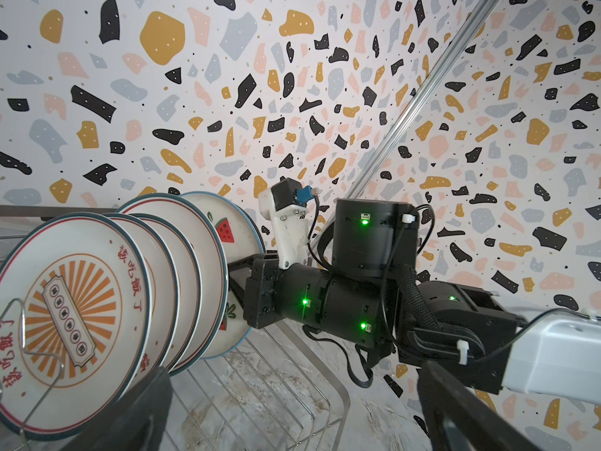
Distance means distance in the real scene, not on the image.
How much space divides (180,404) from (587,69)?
1014 millimetres

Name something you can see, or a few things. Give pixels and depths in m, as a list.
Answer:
- racked plates (66, 324): 0.227 m

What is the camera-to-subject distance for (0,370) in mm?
218

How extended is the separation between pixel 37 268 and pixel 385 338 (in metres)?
0.343

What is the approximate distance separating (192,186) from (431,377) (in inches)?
21.39

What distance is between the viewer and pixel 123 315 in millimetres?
220

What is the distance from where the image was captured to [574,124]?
1.979ft

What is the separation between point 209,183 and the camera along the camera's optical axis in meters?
0.553

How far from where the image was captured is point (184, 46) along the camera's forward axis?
0.402 metres

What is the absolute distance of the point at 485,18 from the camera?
0.725m

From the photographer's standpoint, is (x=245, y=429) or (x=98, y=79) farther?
(x=98, y=79)

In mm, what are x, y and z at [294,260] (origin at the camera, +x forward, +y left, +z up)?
(277, 7, -37)

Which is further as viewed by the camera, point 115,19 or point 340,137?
point 340,137

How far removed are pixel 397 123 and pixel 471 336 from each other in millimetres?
737

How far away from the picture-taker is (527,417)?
0.536 meters

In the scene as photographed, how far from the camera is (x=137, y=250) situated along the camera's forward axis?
0.715ft

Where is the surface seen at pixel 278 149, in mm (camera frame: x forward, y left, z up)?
(611, 54, 169)

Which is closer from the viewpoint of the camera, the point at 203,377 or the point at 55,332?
the point at 55,332
